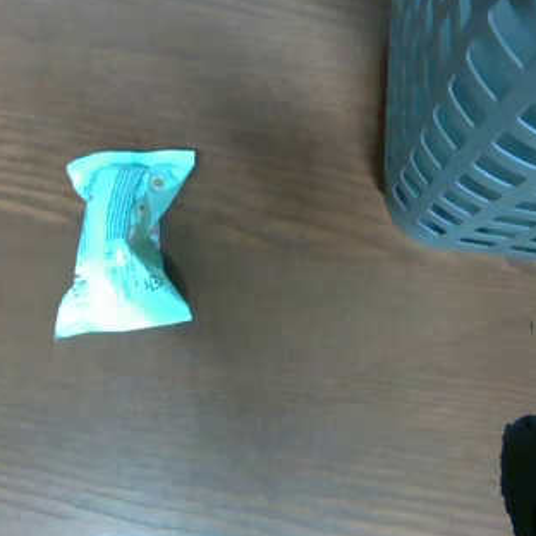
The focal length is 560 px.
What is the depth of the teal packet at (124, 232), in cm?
35.4
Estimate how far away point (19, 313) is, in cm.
35.7
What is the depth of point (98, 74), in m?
0.417
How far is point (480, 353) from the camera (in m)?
0.368
